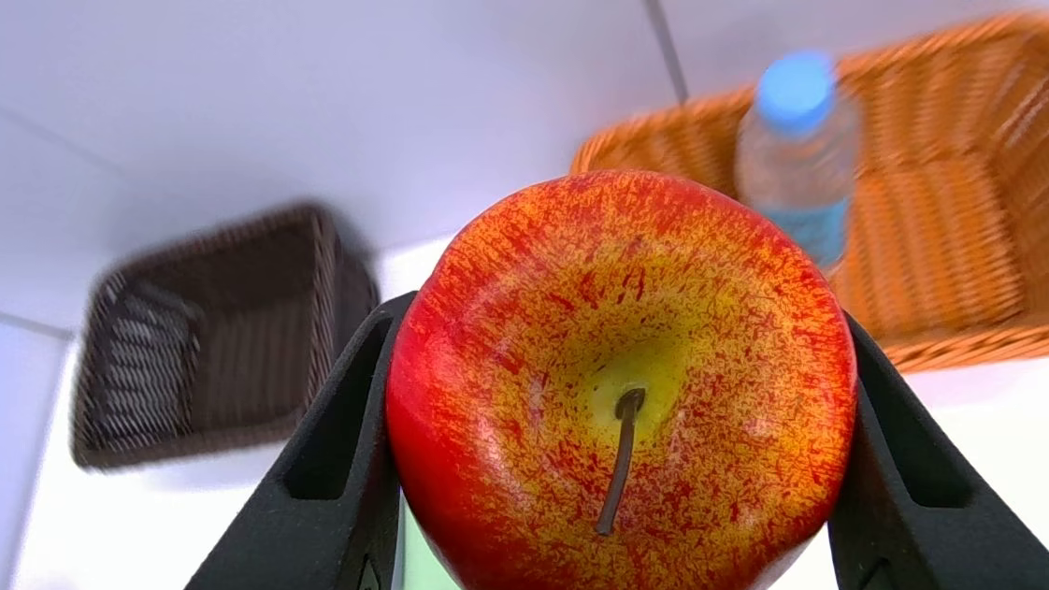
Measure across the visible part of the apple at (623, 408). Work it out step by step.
True size ≈ 7.0 cm
Edge pixels: (389, 377), (849, 438)
Apparent size = √((849 - 389)² + (438 - 377)²) = 464 px
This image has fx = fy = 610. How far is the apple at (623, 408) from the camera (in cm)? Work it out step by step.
Depth = focal length · true size / apparent size = 610 · 7.0 / 464 = 9.2 cm
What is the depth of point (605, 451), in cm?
8.8
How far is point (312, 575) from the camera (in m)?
0.07
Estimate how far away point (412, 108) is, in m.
0.41
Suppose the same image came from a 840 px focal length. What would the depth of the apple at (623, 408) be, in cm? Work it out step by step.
Depth = focal length · true size / apparent size = 840 · 7.0 / 464 = 12.7 cm
